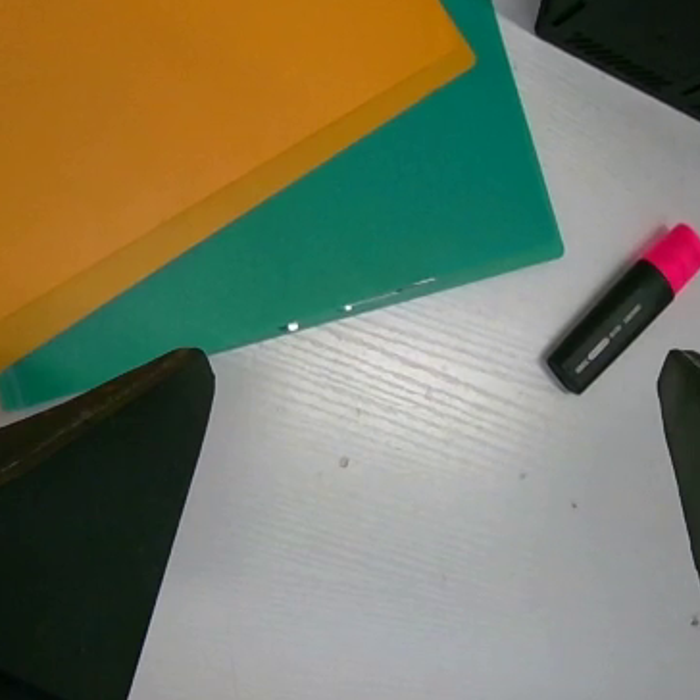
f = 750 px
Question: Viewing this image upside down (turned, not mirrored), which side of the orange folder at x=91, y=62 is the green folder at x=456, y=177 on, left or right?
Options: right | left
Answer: left

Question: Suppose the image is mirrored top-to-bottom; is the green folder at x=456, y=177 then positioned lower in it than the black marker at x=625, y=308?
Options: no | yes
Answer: yes

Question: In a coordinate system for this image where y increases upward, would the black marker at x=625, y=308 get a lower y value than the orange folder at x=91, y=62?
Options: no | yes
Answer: yes

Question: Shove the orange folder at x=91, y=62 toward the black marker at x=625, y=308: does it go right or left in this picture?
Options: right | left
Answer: right

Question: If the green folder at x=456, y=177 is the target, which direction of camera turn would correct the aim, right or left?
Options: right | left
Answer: right

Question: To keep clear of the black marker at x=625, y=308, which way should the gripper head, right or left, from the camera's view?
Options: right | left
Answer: left

